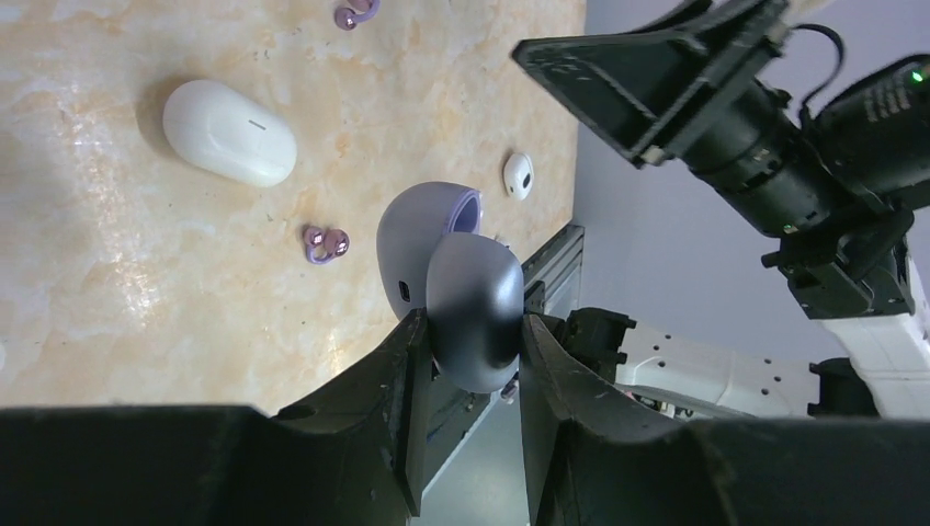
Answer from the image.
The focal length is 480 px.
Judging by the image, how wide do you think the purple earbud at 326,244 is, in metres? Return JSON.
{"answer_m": 0.029}
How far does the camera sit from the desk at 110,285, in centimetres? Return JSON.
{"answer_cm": 20.6}
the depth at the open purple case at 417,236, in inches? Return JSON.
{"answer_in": 5.4}
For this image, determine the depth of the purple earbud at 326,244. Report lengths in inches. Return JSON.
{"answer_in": 12.3}
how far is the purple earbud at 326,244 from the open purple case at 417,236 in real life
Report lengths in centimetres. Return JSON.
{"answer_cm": 19.3}
